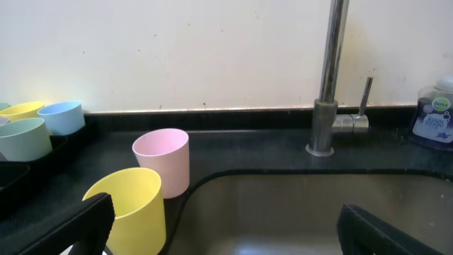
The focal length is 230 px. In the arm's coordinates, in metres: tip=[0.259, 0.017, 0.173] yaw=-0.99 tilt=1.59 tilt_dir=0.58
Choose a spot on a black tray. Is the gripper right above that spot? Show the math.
Black tray: at (24, 176)
Spot straight below the gripper: below the image
Gap right in the image ≈ -0.322 m
Gap up in the image ≈ 0.202 m
Image right, in the arm's axes = (cos(yaw), sin(yaw)) = (cos(-0.99), sin(-0.99)) = (0.549, -0.836)
Image up, in the arm's axes = (-sin(yaw), cos(yaw)) = (0.836, 0.549)
Move = gap right × image right + gap up × image up = -0.322 × (0.549, -0.836) + 0.202 × (0.836, 0.549) = (-0.008, 0.380) m
Goal = tip + move = (0.259, 0.017) + (-0.008, 0.380) = (0.251, 0.397) m
Distance to move = √((-0.008)² + 0.380²) = 0.380 m
Lined up (within 0.02 m)? 0.380 ≥ 0.02, so no
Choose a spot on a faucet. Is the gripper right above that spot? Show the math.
Faucet: at (329, 123)
Spot straight below the gripper: below the image
Gap right in the image ≈ 0.162 m
Gap up in the image ≈ 0.286 m
Image right, in the arm's axes = (cos(yaw), sin(yaw)) = (cos(-0.99), sin(-0.99)) = (0.549, -0.836)
Image up, in the arm's axes = (-sin(yaw), cos(yaw)) = (0.836, 0.549)
Move = gap right × image right + gap up × image up = 0.162 × (0.549, -0.836) + 0.286 × (0.836, 0.549) = (0.328, 0.022) m
Goal = tip + move = (0.259, 0.017) + (0.328, 0.022) = (0.587, 0.039) m
Distance to move = √(0.328² + 0.022²) = 0.329 m
Lined up (within 0.02 m)? 0.329 ≥ 0.02, so no
